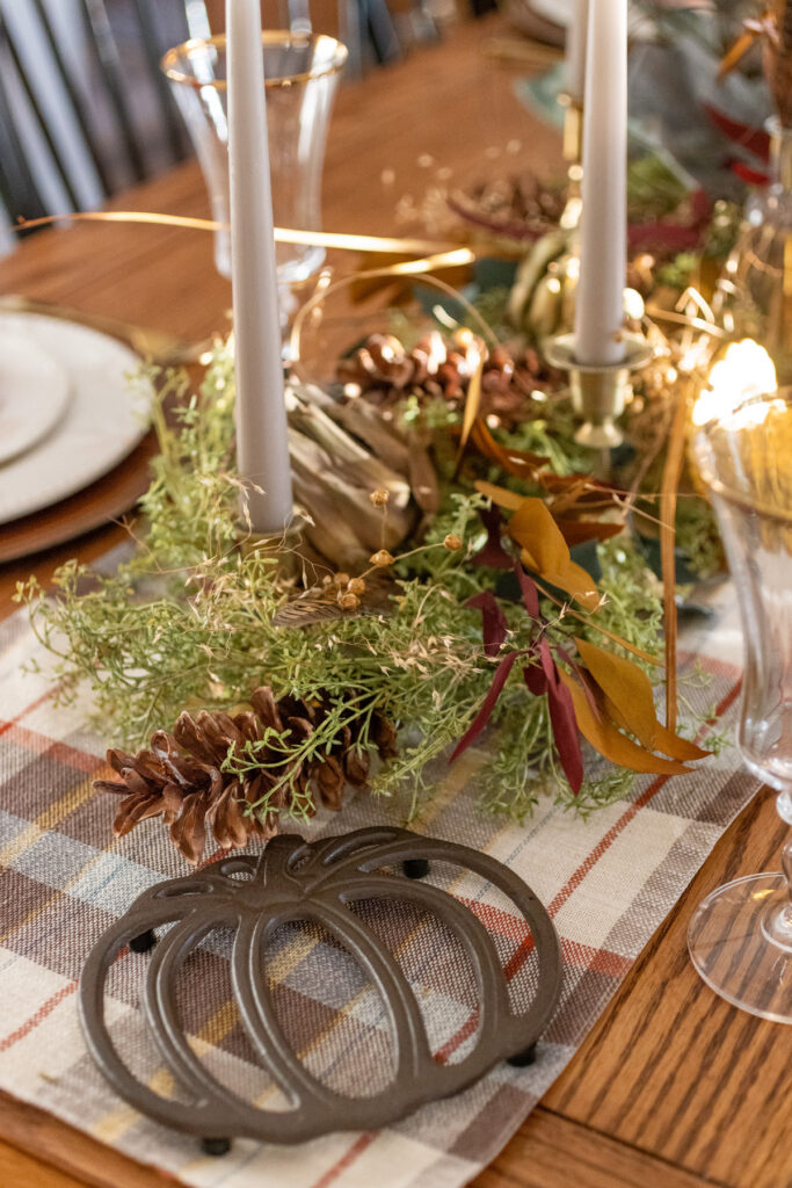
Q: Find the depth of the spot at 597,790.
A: 84.8cm
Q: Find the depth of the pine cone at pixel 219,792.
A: 78.8cm
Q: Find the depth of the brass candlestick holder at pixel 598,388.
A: 92.8cm
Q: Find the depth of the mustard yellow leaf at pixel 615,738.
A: 80.0cm
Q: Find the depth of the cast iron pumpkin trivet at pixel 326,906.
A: 77.7cm
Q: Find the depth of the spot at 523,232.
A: 118.6cm
